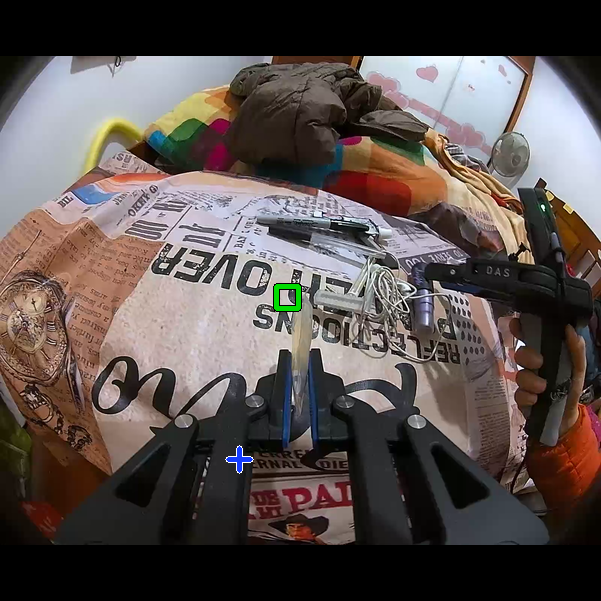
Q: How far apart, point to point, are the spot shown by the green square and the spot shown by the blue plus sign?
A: Approx. 15.5 centimetres
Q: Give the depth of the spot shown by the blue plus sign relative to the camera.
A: Approx. 5.1 centimetres
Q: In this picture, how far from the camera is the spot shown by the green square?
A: Approx. 19.9 centimetres
